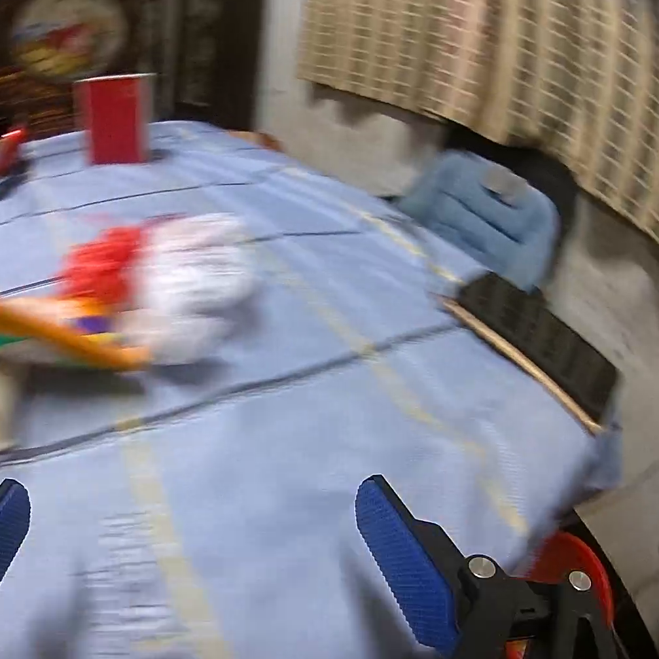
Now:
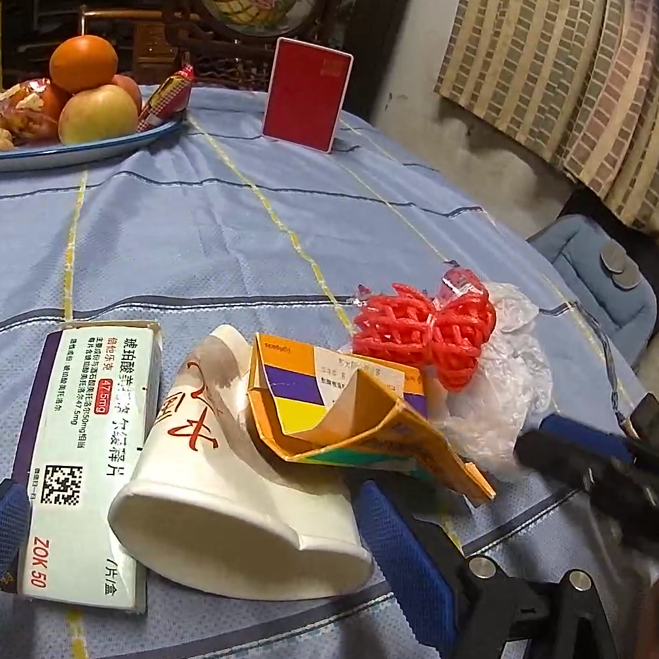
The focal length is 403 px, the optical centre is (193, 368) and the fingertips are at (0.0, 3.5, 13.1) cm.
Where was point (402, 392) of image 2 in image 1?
[76, 315]
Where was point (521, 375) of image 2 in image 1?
[186, 278]
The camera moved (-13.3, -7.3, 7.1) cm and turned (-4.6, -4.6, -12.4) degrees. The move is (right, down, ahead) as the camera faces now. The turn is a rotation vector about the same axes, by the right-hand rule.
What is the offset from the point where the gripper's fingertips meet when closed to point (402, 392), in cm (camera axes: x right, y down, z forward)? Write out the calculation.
Same point in image 1: (76, 315)
Lens distortion: too large to triangulate
Depth ≈ 16.0 cm
Right of the camera ≈ 9.2 cm
Down from the camera ≈ 1.0 cm
From the fingertips = (right, down, depth) - fingertips = (9.2, 1.0, 16.0) - (0.0, 3.5, 13.1) = (9.2, -2.5, 2.9) cm
Would the fingertips close on that exact spot? no
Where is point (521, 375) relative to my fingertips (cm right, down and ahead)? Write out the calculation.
Same point in image 1: (186, 278)
Lens distortion: too large to triangulate
Depth ≈ 15.2 cm
Right of the camera ≈ 16.4 cm
Down from the camera ≈ 0.4 cm
From the fingertips = (right, down, depth) - fingertips = (16.4, 0.4, 15.2) - (0.0, 3.5, 13.1) = (16.4, -3.1, 2.1) cm
Would the fingertips close on that exact spot? no
